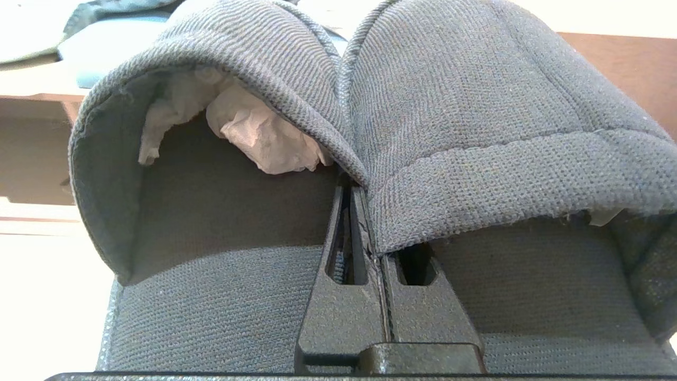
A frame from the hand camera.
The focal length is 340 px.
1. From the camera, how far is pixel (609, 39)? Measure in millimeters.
around 611 mm
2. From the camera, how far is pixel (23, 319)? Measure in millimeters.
around 756 mm
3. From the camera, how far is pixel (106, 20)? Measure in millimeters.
around 711 mm
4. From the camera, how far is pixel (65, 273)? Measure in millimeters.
around 844 mm
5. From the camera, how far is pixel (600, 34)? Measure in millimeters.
around 611 mm
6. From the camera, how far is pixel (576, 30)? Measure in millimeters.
around 611 mm
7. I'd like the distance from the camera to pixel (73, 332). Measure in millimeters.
around 741 mm
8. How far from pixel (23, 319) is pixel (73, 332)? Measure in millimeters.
around 126 mm
